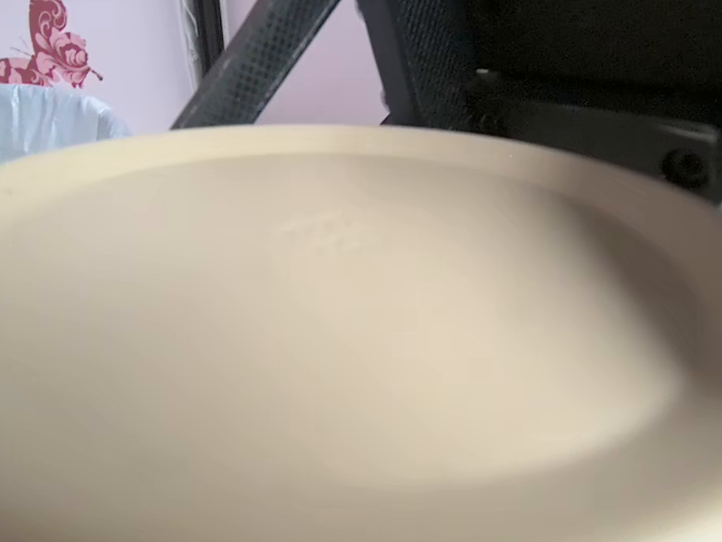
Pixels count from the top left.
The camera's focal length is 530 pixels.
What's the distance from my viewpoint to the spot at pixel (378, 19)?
4.0 in from the camera.
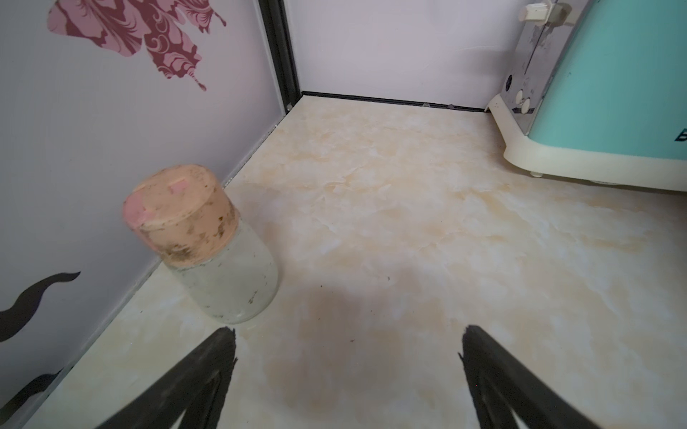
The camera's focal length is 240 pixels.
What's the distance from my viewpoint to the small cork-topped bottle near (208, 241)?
5.5 in from the camera.
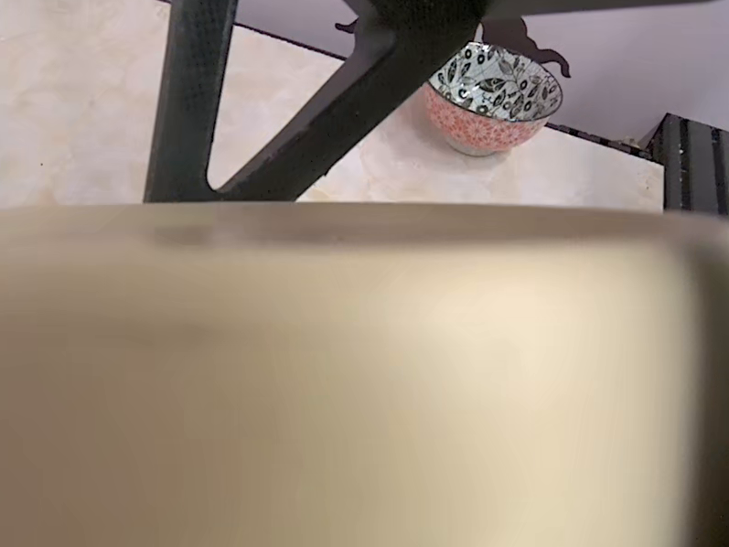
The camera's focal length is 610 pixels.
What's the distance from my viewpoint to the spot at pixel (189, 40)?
3.8 in from the camera.
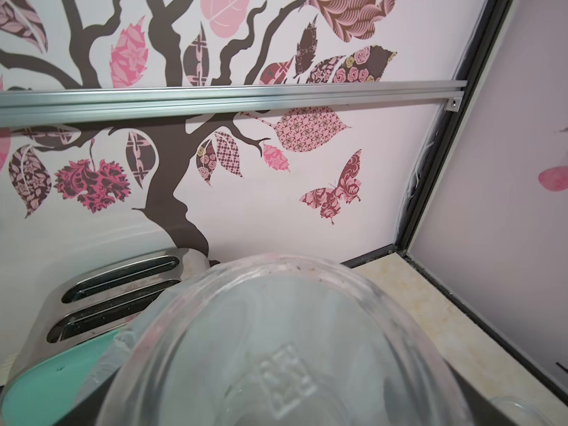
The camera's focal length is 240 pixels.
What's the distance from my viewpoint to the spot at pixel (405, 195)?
28.0 in from the camera.
